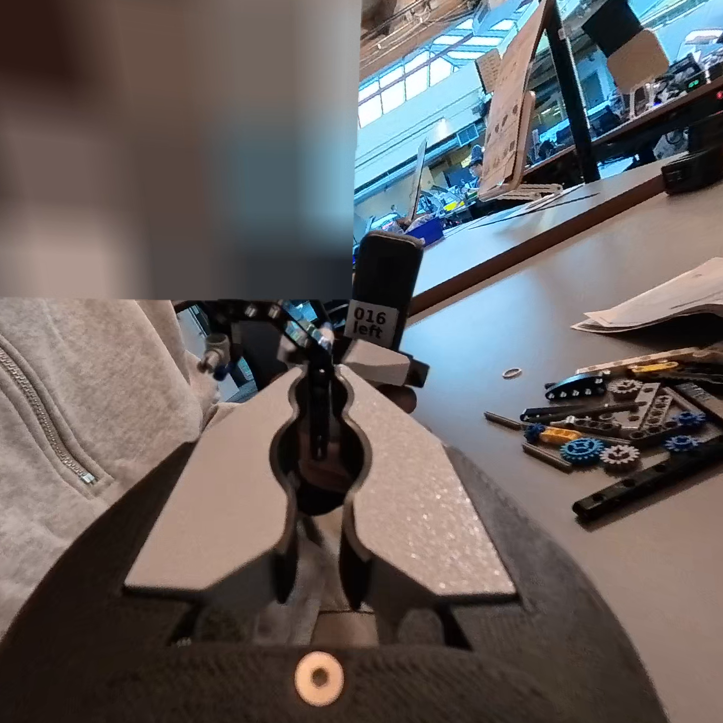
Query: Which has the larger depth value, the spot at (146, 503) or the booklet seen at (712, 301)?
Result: The booklet seen at (712, 301)
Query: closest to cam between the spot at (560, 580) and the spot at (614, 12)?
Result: The spot at (560, 580)
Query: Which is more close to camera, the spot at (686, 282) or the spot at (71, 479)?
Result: The spot at (71, 479)
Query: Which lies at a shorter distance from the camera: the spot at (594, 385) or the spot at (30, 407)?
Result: The spot at (30, 407)
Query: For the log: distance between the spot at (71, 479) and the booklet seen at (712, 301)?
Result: Around 38.3cm
